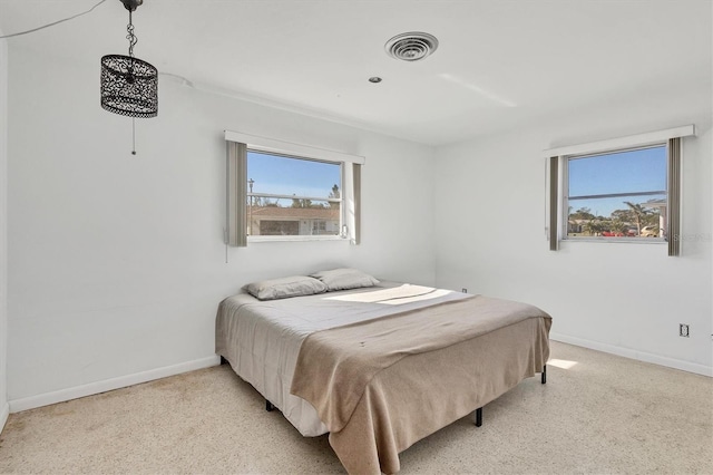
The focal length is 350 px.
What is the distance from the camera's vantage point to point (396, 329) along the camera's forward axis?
2146 millimetres

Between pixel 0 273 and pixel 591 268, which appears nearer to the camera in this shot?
pixel 0 273

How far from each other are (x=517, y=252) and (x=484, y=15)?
2.86 meters

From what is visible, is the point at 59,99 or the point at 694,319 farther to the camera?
the point at 694,319

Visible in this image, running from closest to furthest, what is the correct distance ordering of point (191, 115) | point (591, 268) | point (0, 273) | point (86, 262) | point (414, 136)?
point (0, 273) → point (86, 262) → point (191, 115) → point (591, 268) → point (414, 136)

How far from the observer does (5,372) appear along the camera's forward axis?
7.32 feet

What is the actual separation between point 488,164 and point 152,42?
3.70 meters

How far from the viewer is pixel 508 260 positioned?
422 centimetres

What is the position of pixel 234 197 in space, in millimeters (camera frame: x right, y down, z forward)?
(-1104, -358, 3139)

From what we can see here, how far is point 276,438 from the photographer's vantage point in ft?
6.70

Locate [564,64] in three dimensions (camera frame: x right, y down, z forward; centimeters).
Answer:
(153, -128, 256)

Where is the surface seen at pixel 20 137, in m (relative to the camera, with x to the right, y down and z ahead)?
(-2.25, -0.67, 2.33)

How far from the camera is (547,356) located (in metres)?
2.71

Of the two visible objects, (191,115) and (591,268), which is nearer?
(191,115)

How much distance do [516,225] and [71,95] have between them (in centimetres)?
438

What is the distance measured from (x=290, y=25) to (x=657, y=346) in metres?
4.03

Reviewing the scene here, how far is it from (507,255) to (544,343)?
67.7 inches

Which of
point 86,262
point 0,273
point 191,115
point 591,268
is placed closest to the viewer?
point 0,273

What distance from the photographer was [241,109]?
325 centimetres

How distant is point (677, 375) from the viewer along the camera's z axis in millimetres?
2908

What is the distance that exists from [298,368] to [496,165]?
3555 millimetres

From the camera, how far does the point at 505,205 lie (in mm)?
4246

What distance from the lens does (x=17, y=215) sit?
231 centimetres
